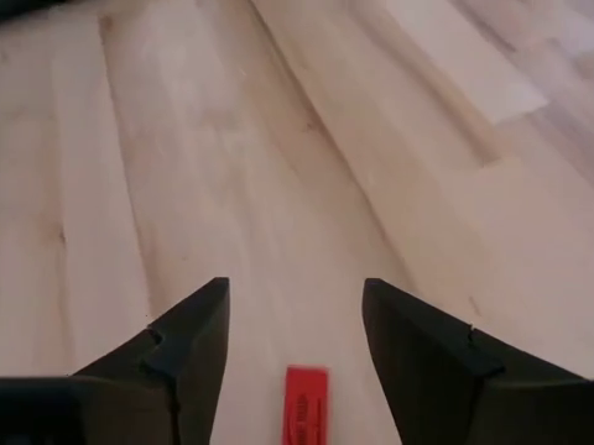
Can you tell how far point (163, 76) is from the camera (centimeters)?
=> 31.0 cm, roughly.
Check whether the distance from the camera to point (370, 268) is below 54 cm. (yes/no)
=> yes
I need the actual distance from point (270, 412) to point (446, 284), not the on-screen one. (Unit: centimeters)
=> roughly 10.7 cm
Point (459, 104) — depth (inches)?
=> About 10.6 in.
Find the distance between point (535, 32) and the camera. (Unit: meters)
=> Roughly 0.297 m from the viewpoint.
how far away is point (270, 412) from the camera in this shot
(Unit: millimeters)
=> Close to 183 mm.
